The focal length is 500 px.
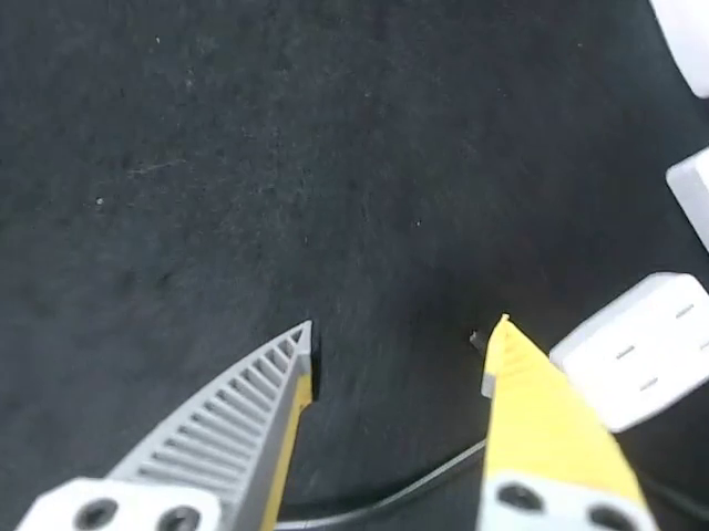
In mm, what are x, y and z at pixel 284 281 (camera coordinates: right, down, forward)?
(-23, 5, 169)

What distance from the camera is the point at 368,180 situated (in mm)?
168

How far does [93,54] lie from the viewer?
17.1 centimetres

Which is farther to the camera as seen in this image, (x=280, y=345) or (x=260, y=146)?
(x=260, y=146)

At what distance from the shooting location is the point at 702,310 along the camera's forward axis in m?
0.148

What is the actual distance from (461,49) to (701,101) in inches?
3.17

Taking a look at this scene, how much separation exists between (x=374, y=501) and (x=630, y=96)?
0.519 feet

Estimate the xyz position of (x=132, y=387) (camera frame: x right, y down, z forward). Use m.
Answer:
(-0.075, 0.041, 0.171)

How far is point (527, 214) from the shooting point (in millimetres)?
166

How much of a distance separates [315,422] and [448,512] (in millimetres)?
53

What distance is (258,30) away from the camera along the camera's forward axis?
169 mm

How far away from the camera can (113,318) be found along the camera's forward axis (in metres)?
0.171

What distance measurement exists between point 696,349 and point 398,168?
106mm

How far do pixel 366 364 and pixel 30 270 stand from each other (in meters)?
0.119

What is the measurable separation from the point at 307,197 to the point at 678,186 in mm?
120

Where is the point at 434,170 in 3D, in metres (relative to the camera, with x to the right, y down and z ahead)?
(0.027, -0.032, 0.167)

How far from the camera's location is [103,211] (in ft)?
0.561

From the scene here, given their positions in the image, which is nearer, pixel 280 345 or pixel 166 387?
pixel 280 345

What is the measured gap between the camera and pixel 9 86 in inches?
6.78

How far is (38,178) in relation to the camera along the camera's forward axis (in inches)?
6.77

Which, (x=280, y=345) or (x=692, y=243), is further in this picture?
(x=692, y=243)
